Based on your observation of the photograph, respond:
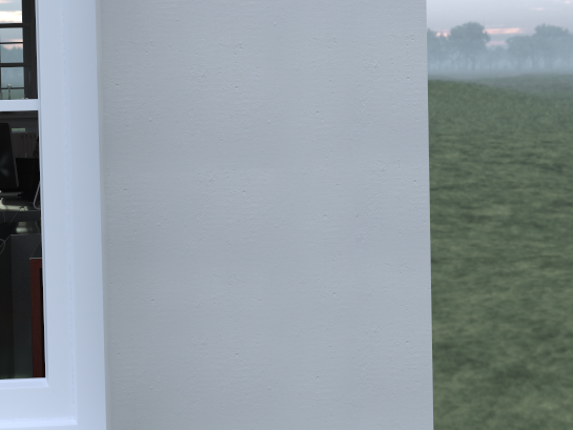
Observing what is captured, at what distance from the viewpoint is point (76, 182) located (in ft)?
5.95

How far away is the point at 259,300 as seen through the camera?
80.5 inches

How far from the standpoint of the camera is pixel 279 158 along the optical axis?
201 cm

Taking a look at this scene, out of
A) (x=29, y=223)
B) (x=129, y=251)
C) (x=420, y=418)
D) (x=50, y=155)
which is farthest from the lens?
(x=29, y=223)

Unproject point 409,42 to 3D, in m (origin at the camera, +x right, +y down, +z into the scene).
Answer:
(0.27, -0.37, 2.02)

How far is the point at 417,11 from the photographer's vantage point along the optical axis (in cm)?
201

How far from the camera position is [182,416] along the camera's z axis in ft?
6.74

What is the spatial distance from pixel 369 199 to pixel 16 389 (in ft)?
2.74

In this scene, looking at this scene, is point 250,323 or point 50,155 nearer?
point 50,155

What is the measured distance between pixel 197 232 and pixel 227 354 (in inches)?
10.7

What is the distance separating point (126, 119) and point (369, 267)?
0.62 metres

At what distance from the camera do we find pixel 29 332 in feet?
14.6

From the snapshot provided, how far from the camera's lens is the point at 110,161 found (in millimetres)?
1953

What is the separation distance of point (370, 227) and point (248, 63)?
44cm

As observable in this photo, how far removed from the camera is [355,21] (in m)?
1.99

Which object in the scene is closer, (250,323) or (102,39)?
(102,39)

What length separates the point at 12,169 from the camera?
5.63m

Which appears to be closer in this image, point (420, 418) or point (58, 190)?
point (58, 190)

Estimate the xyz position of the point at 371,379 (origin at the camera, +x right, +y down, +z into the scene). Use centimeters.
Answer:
(18, 35, 211)

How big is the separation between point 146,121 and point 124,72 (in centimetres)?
11

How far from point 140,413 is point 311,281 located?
1.52ft

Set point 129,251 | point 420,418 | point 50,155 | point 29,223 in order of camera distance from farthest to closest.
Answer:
point 29,223 > point 420,418 > point 129,251 > point 50,155

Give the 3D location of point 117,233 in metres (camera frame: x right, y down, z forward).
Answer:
(-0.36, 0.04, 1.98)
